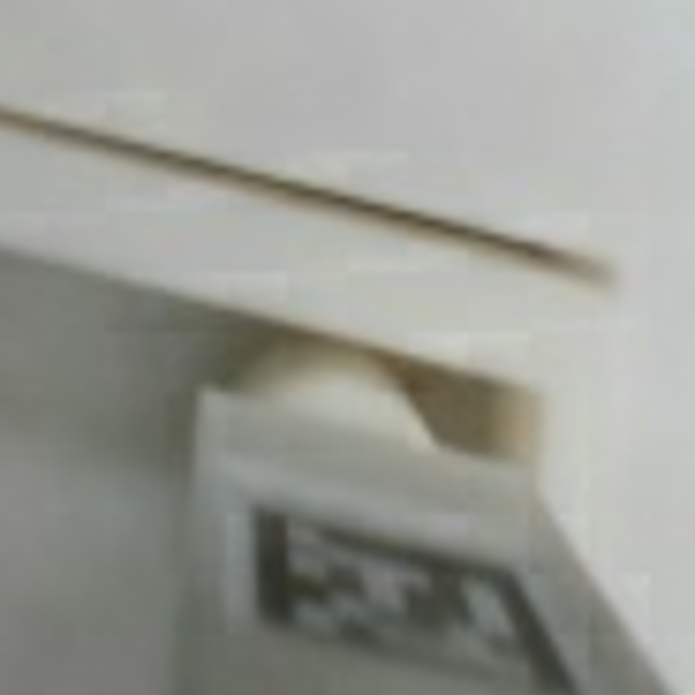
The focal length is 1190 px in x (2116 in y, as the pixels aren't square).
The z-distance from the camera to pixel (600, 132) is 0.118m.
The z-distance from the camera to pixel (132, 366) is 0.139m.
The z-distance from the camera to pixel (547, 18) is 0.117m.
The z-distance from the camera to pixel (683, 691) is 0.122m.
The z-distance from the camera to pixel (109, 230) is 0.113m.
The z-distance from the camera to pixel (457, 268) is 0.118m.
